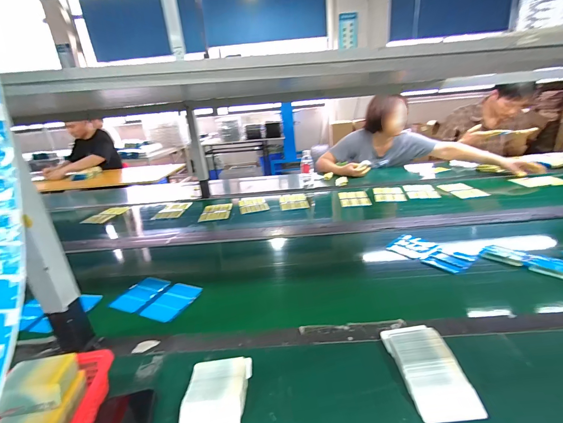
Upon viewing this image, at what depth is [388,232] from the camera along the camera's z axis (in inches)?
37.79

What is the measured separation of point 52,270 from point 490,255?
3.214 ft

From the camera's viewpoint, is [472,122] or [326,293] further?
[472,122]

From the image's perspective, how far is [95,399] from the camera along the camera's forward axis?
0.412 metres

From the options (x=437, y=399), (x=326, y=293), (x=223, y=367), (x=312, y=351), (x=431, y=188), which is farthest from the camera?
(x=431, y=188)

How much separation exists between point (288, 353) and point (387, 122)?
5.061 ft

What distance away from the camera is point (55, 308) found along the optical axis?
493mm

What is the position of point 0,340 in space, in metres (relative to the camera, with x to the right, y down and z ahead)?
(-0.317, 0.145, 0.318)

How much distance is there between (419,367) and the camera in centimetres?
42.9

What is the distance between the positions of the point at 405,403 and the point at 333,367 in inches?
4.33

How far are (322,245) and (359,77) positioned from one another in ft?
4.082

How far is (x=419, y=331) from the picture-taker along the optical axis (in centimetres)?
48.6

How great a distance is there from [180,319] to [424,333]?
48.6cm

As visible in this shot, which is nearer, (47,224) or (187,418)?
(187,418)

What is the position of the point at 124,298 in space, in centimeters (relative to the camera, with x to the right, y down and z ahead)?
(-37.9, 21.0, 68.1)

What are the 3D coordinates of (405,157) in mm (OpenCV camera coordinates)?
(765, -330, 1740)

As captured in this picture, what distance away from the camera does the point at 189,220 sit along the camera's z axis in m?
1.186

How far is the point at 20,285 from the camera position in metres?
0.339

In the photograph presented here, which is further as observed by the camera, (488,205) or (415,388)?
(488,205)

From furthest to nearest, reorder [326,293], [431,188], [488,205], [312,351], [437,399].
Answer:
[488,205] > [431,188] > [326,293] > [312,351] > [437,399]

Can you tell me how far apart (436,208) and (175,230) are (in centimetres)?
108.8

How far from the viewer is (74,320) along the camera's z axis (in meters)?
0.529

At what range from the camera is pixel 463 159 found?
62.39 inches
